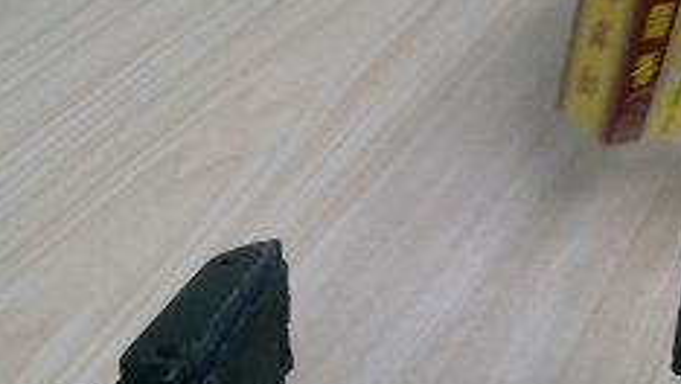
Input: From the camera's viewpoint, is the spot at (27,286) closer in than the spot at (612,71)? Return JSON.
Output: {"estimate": false}
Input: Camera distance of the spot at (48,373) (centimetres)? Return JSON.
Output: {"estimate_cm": 18.6}
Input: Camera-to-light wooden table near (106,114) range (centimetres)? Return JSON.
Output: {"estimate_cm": 25.9}
